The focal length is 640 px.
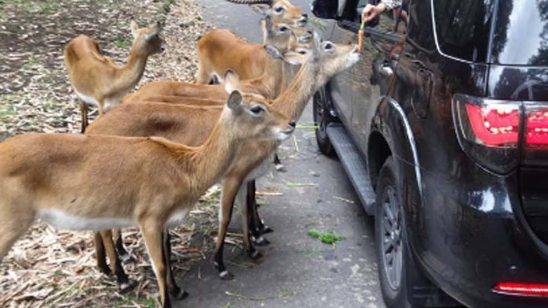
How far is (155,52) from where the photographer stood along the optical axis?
283 inches

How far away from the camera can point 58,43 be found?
10218mm

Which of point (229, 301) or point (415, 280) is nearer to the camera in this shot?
point (415, 280)

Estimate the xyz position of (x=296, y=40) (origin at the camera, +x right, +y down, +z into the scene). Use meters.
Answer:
(0.25, -1.30, 7.31)

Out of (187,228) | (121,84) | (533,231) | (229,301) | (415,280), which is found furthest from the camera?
(121,84)

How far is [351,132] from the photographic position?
5413mm

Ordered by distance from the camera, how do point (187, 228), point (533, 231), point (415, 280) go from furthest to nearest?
point (187, 228) → point (415, 280) → point (533, 231)

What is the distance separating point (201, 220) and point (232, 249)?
56cm

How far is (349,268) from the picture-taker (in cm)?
463

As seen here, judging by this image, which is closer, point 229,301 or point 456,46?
point 456,46

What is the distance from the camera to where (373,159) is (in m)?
4.44

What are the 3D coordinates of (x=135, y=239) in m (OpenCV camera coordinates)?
(-1.12, 0.69, 5.17)

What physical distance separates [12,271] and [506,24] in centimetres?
368

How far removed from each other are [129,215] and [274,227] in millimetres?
1696

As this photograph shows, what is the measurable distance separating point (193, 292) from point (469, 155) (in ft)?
7.69

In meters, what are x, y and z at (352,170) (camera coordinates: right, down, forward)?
(0.61, 0.13, 5.05)

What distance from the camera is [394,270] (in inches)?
152

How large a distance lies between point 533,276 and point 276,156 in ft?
14.1

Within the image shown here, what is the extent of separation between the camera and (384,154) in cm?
437

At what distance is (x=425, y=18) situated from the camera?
351cm

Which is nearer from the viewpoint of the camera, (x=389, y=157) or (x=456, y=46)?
(x=456, y=46)

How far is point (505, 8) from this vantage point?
9.21ft

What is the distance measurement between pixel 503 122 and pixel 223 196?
2387mm
